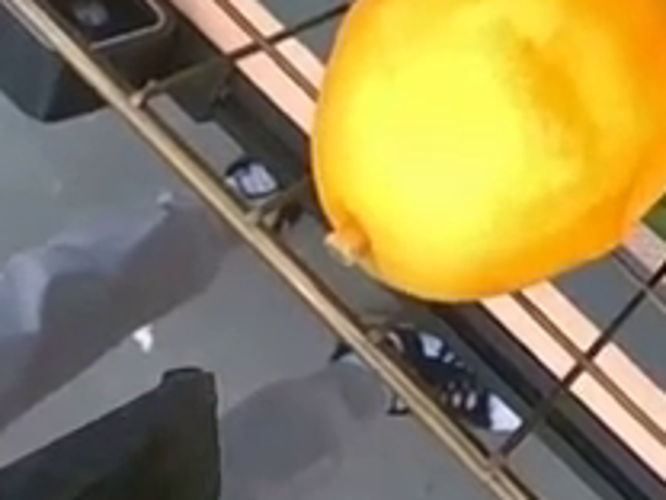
The z-distance from the camera to the surface at <244, 91> is 31.8 centimeters.
From where the picture was taken, the surface at <344, 126> is about 16.0 centimeters away.
The distance between the lens and the surface at <523, 116> is 14.2 centimeters.
In this image, the depth of the surface at <331, 360> is roughly 142.1 centimeters.
The distance from the camera to the surface at <619, 203> is 14.7 centimeters.
